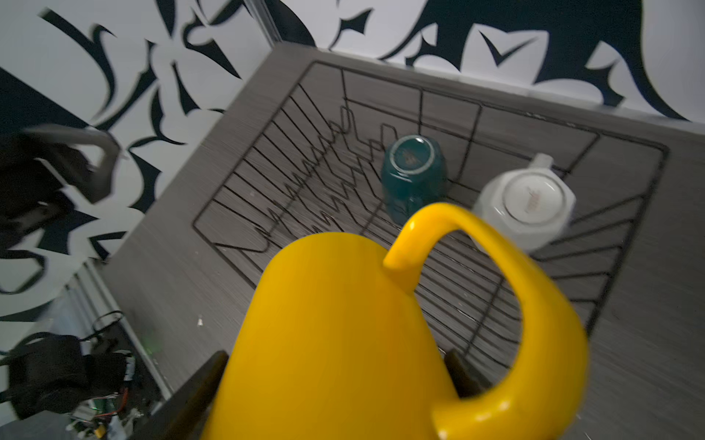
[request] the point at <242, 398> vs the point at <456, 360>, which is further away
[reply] The point at <456, 360>
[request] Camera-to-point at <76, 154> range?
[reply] 0.206 m
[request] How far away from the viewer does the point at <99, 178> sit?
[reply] 0.204 m
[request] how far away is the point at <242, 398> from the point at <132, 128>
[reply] 0.729 m
